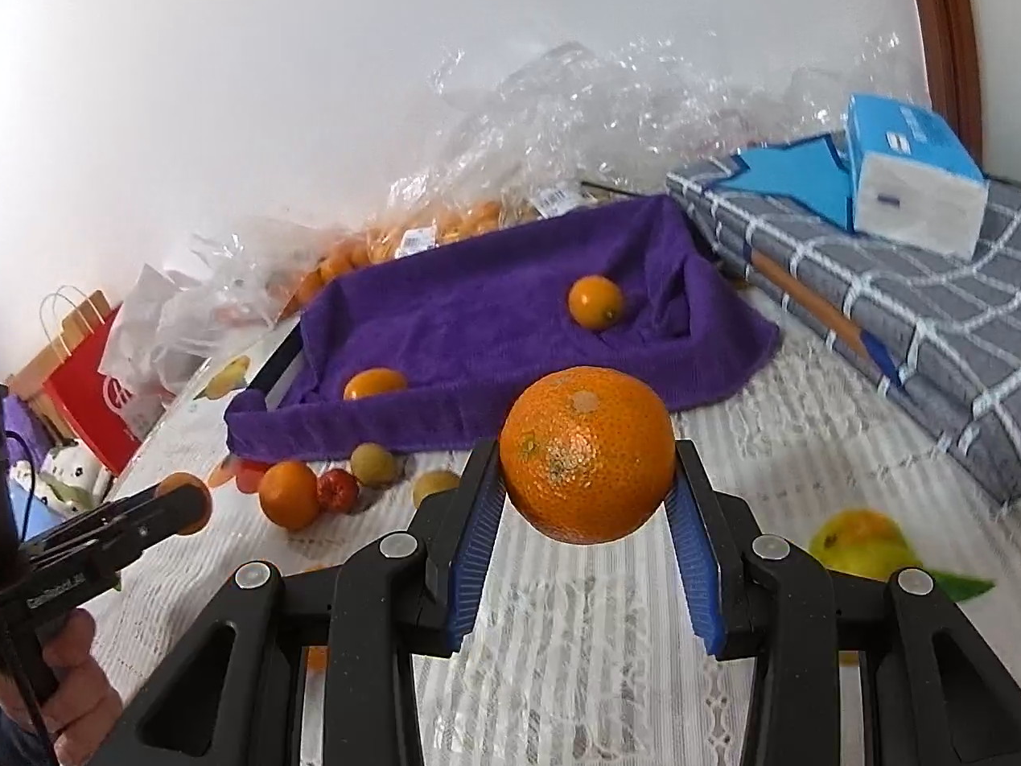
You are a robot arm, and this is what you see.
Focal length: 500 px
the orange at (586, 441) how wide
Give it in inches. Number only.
1.5

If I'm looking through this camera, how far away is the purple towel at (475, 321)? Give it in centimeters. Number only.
36.1

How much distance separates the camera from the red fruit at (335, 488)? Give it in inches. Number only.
9.0

